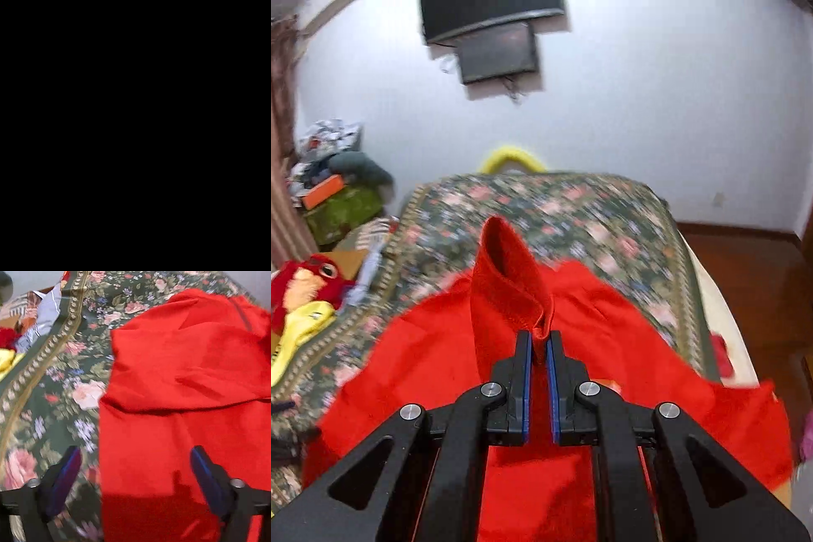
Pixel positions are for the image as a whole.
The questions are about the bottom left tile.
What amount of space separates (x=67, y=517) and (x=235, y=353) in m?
0.31

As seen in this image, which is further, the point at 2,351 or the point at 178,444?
the point at 2,351

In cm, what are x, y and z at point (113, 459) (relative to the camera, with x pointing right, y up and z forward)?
(-2.3, -5.5, 17.2)

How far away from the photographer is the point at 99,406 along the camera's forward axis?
212 millimetres

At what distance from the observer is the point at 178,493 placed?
0.480 feet

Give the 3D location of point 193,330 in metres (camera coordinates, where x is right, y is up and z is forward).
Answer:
(0.102, 0.133, 0.270)

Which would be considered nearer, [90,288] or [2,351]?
[2,351]

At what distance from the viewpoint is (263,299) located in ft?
3.98

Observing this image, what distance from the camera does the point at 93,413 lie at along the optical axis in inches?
8.61

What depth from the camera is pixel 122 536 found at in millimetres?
127

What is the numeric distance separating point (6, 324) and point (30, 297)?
0.26 meters

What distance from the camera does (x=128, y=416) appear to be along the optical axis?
0.679ft

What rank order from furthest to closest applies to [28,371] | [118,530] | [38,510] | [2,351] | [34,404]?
[2,351] > [28,371] > [34,404] > [118,530] > [38,510]

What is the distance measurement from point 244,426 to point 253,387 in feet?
0.21

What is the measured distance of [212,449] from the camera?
6.59 inches

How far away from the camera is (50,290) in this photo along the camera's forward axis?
0.62 meters

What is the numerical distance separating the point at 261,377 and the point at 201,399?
0.12 metres
